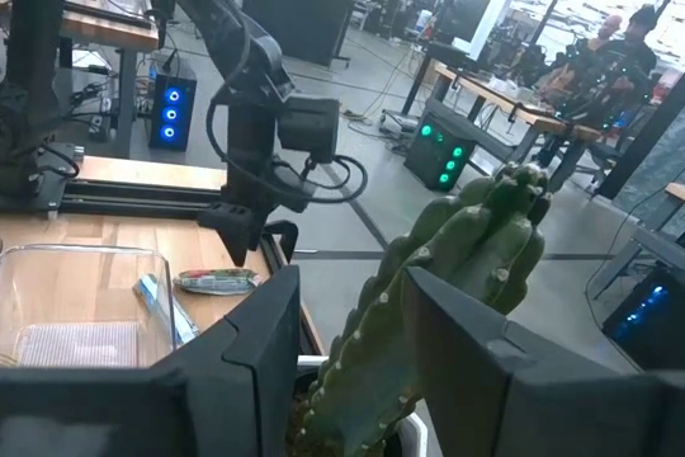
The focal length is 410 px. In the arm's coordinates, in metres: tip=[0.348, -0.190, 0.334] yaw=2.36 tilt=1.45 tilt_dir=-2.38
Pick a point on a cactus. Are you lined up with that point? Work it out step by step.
Cactus: at (463, 254)
Going straight down, the gripper lands: below the image
Gap right in the image ~ 0.055 m
Gap up in the image ~ 0.056 m
Image right, in the arm's axes = (cos(yaw), sin(yaw)) = (cos(2.36), sin(2.36)) = (-0.710, 0.704)
Image up, in the arm's axes = (-sin(yaw), cos(yaw)) = (-0.704, -0.710)
Move = gap right * image right + gap up * image up = 0.055 * (-0.710, 0.704) + 0.056 * (-0.704, -0.710) = (-0.078, -0.001) m
Target = tip + move = (0.348, -0.190) + (-0.078, -0.001) = (0.270, -0.191) m
Length of the move = sqrt((-0.078)**2 + (-0.001)**2) = 0.078 m
Lined up (within 0.02 m)? 0.078 >= 0.02, so no
